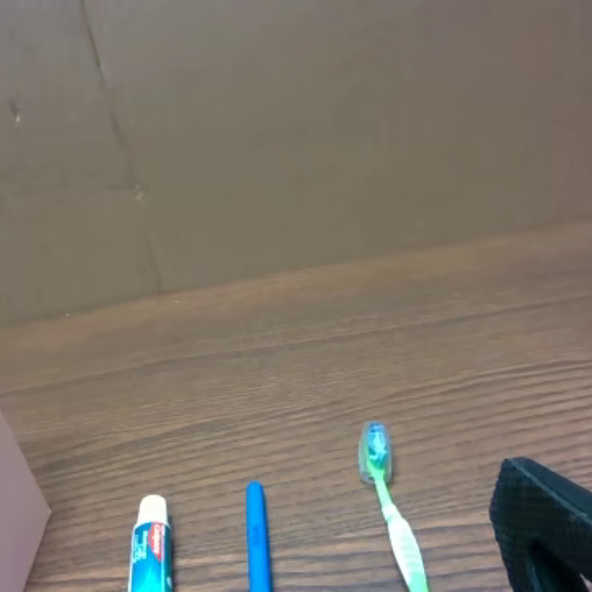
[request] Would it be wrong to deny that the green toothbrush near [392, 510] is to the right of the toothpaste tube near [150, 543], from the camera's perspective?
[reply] yes
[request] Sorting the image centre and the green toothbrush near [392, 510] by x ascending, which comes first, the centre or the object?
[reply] the centre
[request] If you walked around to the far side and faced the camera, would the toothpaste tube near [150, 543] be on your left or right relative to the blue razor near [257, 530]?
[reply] right
